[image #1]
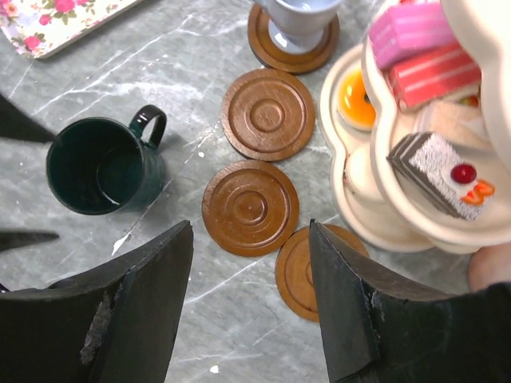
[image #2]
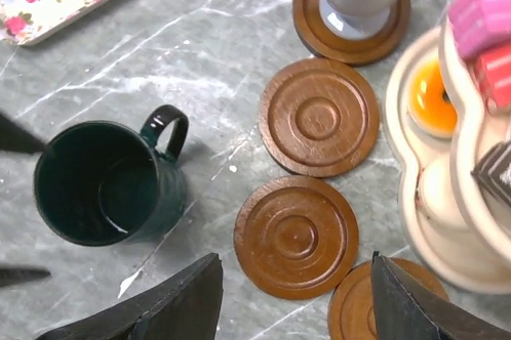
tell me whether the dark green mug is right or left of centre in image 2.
left

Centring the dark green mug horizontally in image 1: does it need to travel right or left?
right

